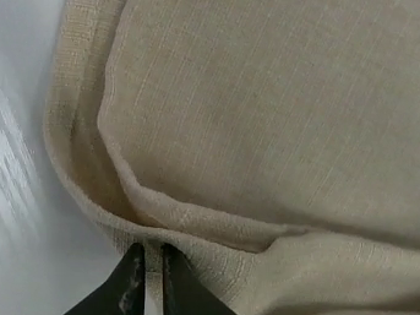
Prompt: Could you estimate how far the napkin near x=320, y=61 is from the camera in millimeters? Answer in JSON.
Response: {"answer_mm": 151}

Prompt: Camera distance of the surface at x=360, y=15 in millimeters? Answer in JSON.
Response: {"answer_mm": 151}

Prompt: Guess how far the surface at x=314, y=190 is from the lens. Give it in millimeters. Answer in JSON.
Response: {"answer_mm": 157}

Prompt: Camera-to-surface at x=29, y=92 range in millimeters? Answer in JSON.
Response: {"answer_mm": 132}

